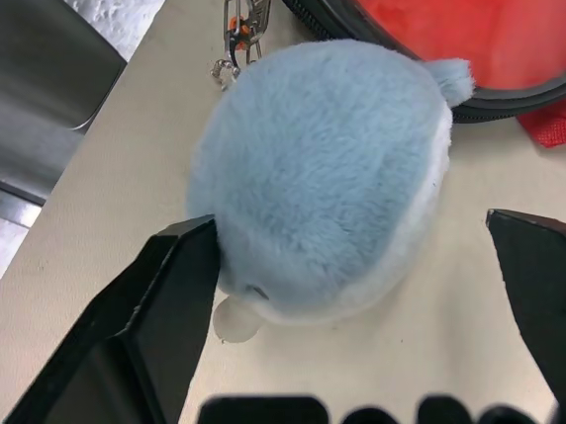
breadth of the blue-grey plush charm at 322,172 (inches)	2.3
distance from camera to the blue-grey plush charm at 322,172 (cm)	8.5
